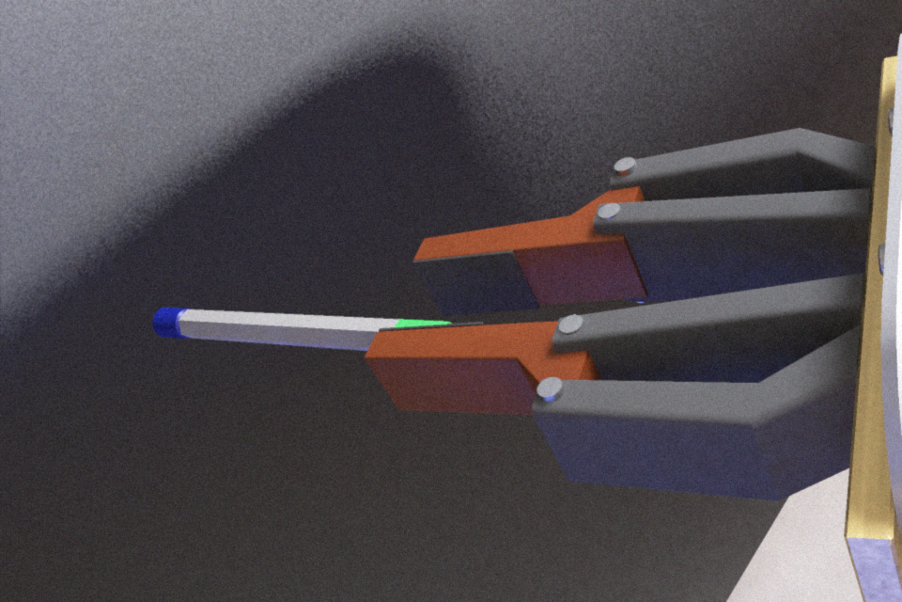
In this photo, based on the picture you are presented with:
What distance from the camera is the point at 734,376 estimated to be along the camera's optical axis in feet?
0.574

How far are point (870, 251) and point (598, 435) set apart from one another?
54 millimetres

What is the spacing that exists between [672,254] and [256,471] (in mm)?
248

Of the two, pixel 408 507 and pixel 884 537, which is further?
pixel 408 507

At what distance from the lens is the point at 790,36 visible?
49.1 centimetres

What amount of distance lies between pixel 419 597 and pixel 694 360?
0.457 metres

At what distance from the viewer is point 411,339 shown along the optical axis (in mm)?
203

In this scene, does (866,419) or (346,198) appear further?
(346,198)

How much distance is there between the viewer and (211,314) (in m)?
0.252

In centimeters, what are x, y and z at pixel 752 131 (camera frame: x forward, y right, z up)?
(52.6, 15.8, 8.9)

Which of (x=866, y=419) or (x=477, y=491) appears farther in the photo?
(x=477, y=491)

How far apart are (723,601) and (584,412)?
127.9 cm

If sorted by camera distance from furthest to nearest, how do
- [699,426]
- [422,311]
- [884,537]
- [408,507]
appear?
[408,507] → [422,311] → [699,426] → [884,537]

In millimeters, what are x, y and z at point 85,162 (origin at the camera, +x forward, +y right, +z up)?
(261, -95, 36)

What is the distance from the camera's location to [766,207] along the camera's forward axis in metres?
0.183

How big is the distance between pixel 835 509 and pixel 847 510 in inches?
70.10

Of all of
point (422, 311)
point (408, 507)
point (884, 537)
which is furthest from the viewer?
point (408, 507)

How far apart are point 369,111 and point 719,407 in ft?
0.642

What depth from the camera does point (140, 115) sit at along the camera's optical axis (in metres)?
0.264

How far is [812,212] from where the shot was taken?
17.7 centimetres

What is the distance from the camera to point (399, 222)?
1.203 ft

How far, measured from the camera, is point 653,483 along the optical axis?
0.565 ft

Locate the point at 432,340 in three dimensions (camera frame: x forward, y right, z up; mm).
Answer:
(199, -4, -8)
